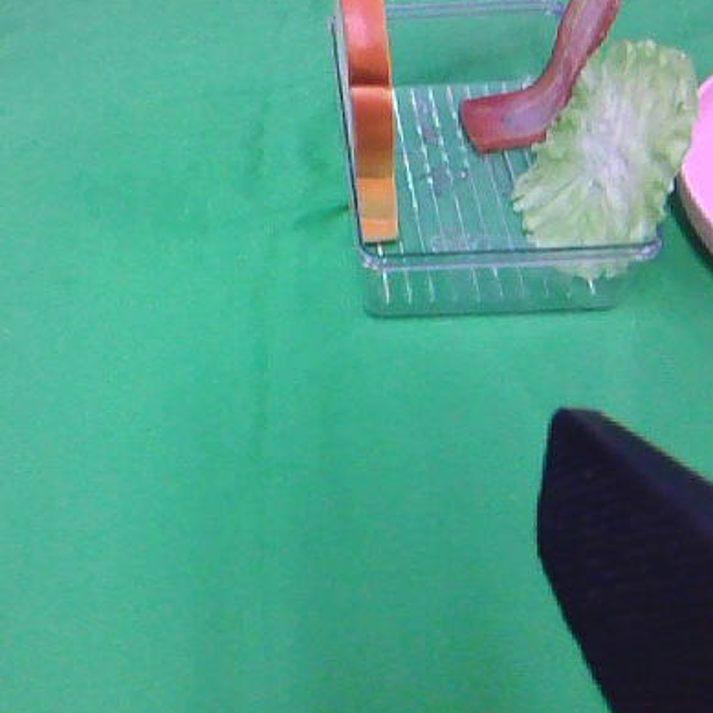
distance from fingertips to the container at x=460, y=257 ... 30.3 cm.
